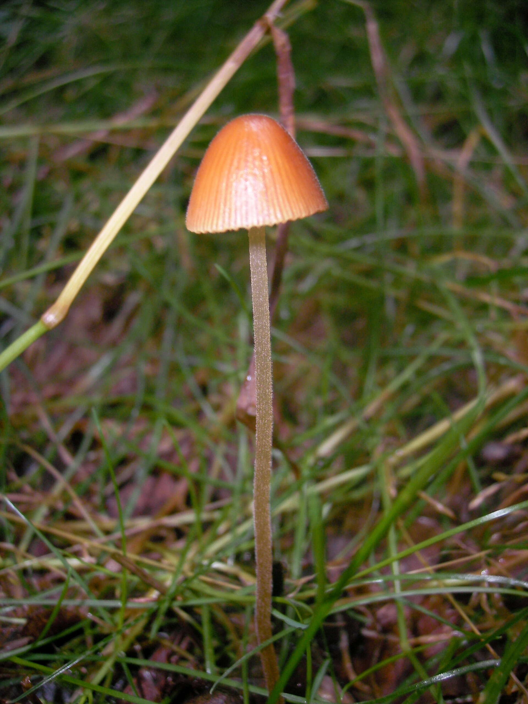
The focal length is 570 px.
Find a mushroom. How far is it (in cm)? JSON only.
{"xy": [258, 199], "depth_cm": 7.5}
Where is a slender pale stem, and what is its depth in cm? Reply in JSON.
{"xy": [263, 449], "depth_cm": 8.5}
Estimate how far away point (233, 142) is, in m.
0.078
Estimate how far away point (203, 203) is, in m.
0.078
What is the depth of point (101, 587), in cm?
11.3
